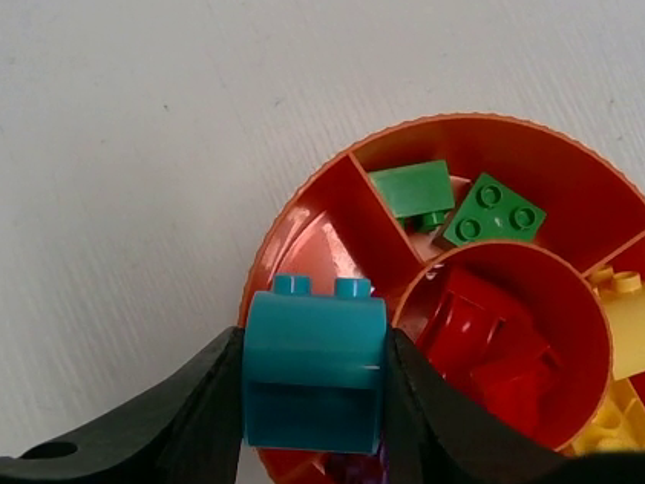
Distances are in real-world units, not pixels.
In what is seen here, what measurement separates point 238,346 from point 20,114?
0.698 ft

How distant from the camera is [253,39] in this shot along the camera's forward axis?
0.962 ft

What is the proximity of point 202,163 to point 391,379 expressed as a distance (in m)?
0.19

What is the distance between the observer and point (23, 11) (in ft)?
0.95

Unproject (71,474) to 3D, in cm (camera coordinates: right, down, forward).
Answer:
(-2.5, 2.3, 5.9)

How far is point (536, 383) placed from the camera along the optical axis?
17.0cm

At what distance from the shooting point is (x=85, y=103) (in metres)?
0.29

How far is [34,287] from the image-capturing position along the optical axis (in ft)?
0.90

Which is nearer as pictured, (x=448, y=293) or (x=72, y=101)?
(x=448, y=293)

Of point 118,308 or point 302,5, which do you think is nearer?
point 118,308

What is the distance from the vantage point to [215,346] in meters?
0.13

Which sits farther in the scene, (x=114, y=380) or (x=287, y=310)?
(x=114, y=380)

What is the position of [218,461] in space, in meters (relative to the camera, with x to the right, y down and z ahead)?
(-0.019, 0.039, 0.106)

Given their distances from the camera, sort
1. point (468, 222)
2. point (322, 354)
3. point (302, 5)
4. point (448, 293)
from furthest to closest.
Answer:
point (302, 5) → point (468, 222) → point (448, 293) → point (322, 354)

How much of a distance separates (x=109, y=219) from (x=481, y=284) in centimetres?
17.5

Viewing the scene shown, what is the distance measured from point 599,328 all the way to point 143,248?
198 mm

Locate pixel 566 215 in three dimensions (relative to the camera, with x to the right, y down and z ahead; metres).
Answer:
(0.087, -0.009, 0.212)

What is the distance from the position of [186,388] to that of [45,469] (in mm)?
40

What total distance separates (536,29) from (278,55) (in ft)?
0.42

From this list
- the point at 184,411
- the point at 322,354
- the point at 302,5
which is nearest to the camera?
the point at 184,411

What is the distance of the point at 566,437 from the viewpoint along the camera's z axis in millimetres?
157

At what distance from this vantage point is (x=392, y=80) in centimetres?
29.3

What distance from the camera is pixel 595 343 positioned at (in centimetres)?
16.3
